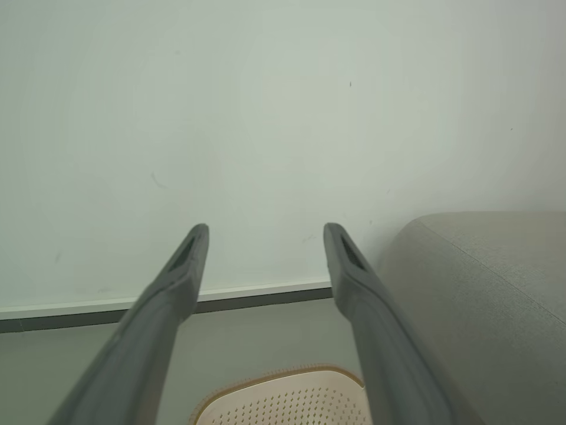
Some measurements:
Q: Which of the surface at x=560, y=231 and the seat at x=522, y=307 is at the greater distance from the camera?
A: the surface at x=560, y=231
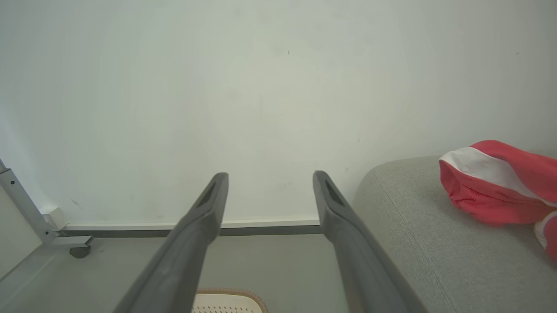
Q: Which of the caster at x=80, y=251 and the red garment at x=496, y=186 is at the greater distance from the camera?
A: the caster
